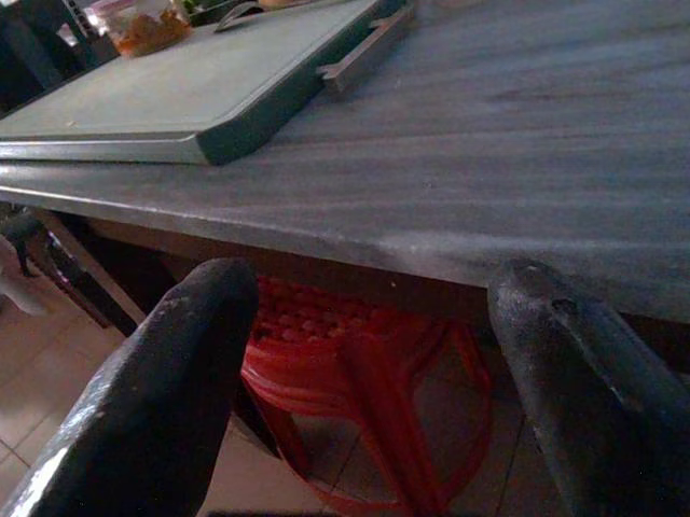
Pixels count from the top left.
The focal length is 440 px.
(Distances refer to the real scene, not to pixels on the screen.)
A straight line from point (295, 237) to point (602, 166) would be 12.8 cm long.
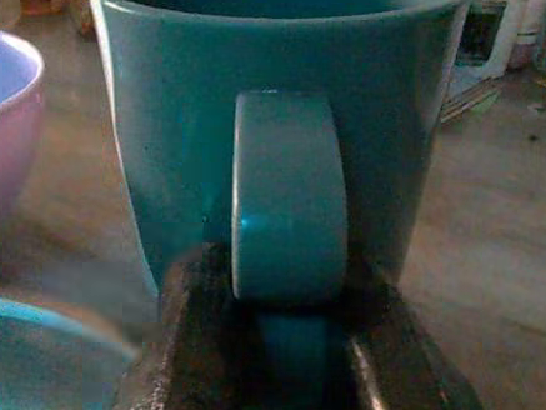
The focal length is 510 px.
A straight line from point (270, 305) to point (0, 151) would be 10.8 cm long.
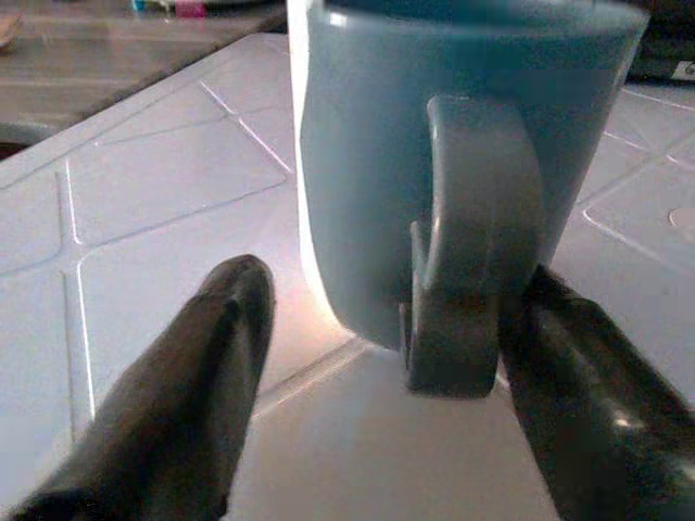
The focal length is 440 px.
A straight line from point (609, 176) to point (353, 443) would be 23.0 cm long.
